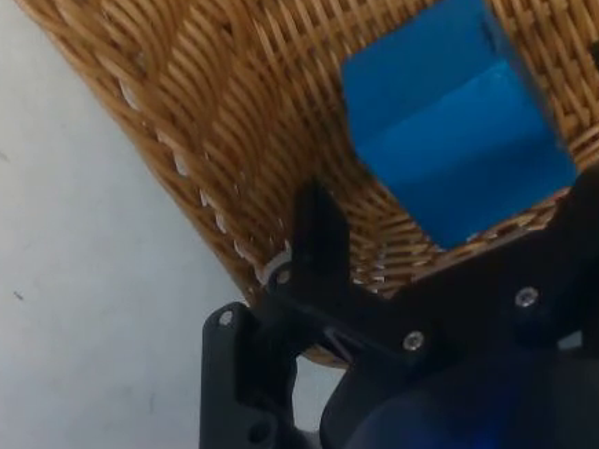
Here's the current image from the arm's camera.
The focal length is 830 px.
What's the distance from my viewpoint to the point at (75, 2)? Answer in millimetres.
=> Approximately 216 millimetres.
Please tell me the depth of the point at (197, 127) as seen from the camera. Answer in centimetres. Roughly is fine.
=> Approximately 25 centimetres.
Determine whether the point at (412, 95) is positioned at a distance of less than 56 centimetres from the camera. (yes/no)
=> Yes.
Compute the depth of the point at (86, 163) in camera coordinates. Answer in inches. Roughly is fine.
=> Approximately 13 inches.
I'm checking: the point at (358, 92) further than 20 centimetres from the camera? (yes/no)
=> Yes.
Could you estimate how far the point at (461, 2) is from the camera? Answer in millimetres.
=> Approximately 252 millimetres.
